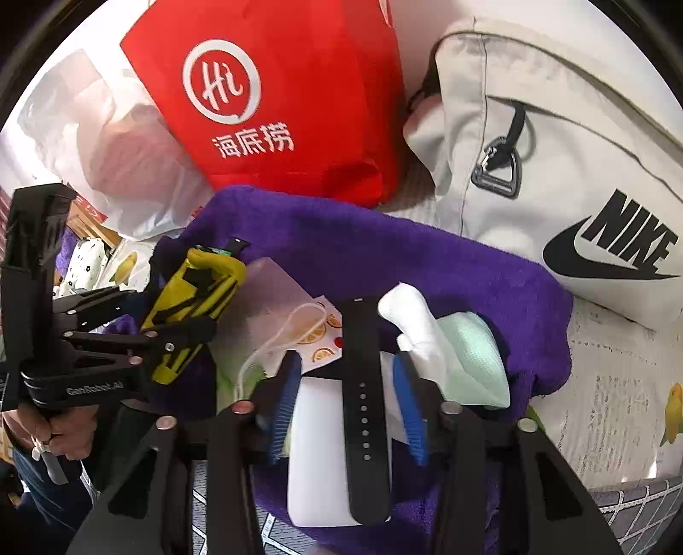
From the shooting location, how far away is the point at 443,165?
179mm

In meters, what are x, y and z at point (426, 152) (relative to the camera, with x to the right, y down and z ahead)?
(0.063, -0.110, 0.181)

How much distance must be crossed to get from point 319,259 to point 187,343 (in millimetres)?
125

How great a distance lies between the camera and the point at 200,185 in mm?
295

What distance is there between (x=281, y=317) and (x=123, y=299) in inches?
5.44

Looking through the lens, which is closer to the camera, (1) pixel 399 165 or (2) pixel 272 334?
(2) pixel 272 334

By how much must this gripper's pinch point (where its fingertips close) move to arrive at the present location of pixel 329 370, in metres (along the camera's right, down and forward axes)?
(-0.011, 0.006, 0.007)

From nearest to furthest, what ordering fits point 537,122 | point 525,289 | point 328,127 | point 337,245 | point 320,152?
point 537,122
point 525,289
point 328,127
point 320,152
point 337,245

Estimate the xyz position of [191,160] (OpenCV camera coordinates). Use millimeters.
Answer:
(-204, -171, 269)

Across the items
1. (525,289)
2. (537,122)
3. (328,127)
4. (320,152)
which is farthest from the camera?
(320,152)

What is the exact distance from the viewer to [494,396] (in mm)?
115

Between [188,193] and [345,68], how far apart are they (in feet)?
0.87

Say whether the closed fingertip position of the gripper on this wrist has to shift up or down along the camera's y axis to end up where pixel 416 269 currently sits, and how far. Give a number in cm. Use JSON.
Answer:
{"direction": "up", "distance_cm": 5.2}

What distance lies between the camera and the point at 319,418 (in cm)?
11.9

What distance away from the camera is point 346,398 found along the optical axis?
4.86 inches

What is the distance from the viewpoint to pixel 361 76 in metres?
0.13

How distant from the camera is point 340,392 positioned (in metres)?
0.13

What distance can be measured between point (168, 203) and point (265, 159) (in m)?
0.17

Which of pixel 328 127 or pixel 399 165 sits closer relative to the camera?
pixel 328 127

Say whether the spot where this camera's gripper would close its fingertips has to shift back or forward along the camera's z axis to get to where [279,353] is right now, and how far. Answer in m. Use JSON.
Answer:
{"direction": "forward", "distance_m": 0.020}

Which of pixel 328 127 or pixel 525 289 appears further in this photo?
pixel 328 127

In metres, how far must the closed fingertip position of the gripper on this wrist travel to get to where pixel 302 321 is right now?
0.04

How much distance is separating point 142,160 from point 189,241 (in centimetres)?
13.5

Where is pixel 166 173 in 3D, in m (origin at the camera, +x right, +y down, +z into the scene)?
(-0.229, -0.147, 0.251)

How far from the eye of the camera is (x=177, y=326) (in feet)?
0.45

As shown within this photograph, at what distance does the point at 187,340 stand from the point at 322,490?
0.12 m

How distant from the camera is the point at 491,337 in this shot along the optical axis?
143 millimetres
